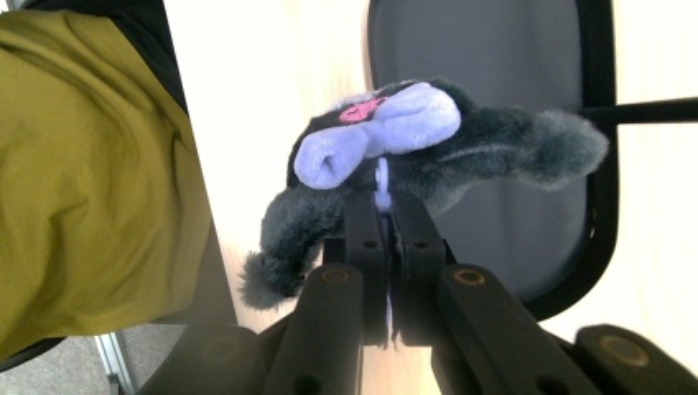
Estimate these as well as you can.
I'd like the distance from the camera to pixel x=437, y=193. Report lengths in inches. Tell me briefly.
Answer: 4.5 inches, roughly.
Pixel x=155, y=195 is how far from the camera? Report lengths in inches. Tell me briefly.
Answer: Somewhere near 14.1 inches.
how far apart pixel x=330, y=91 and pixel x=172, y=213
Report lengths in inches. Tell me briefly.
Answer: roughly 8.3 inches
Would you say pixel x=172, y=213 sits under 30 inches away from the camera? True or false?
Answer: True
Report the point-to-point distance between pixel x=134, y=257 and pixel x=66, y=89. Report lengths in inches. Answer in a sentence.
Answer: My estimate is 6.8 inches.
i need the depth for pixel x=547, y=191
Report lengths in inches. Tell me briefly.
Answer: 10.8 inches, roughly.
